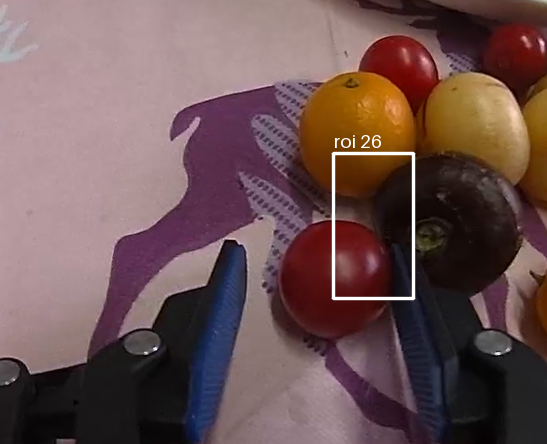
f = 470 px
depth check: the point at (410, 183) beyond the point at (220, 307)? yes
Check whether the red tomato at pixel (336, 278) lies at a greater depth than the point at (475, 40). no
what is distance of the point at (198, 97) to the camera about 6.6 inches
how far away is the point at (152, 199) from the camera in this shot about 5.7 inches
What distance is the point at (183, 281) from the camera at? about 5.2 inches
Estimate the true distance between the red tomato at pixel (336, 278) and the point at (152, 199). about 2.6 inches
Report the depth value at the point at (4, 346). about 4.6 inches
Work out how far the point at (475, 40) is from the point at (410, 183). about 4.8 inches
